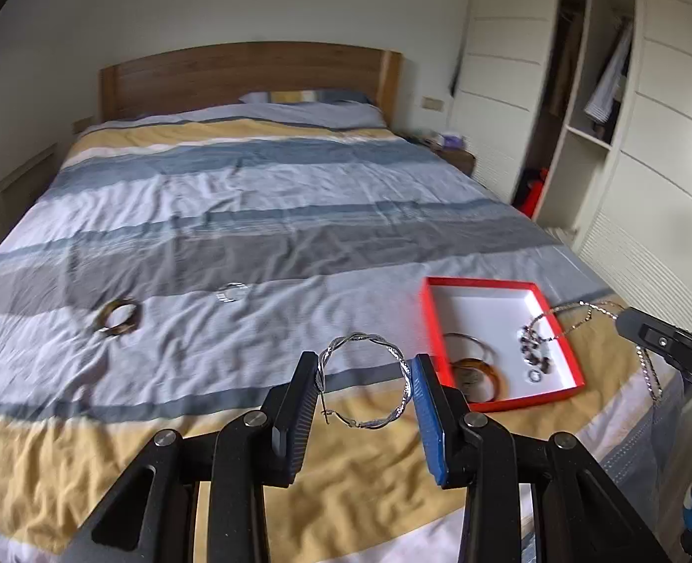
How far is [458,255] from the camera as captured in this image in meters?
0.566

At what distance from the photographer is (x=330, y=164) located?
943 mm

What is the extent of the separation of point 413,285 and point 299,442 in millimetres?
427

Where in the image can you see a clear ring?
[232,292]

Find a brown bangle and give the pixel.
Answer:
(118, 318)

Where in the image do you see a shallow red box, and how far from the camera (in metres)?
[503,287], 0.455 metres

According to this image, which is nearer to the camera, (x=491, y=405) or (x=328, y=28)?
(x=491, y=405)

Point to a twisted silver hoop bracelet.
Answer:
(364, 382)

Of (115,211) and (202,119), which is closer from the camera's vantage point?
(115,211)

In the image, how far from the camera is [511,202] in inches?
61.90

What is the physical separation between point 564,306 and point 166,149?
4.624ft

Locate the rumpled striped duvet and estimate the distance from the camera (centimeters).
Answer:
[260,193], 72.3 centimeters

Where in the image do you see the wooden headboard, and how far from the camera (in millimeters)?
(250, 74), 1386 millimeters

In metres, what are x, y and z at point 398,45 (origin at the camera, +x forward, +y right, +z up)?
(1.523, 0.307, 1.518)

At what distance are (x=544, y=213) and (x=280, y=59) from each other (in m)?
1.769

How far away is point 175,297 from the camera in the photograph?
0.408 m

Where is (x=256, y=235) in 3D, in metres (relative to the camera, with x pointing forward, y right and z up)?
(0.568, -0.172, 0.088)

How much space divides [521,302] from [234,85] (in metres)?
1.754

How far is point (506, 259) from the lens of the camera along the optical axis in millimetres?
579

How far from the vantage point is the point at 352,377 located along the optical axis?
344mm

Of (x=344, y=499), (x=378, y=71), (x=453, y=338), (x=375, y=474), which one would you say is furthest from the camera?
(x=378, y=71)

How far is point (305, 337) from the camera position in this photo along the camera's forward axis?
38.6 centimetres

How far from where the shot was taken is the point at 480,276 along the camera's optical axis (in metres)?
0.518
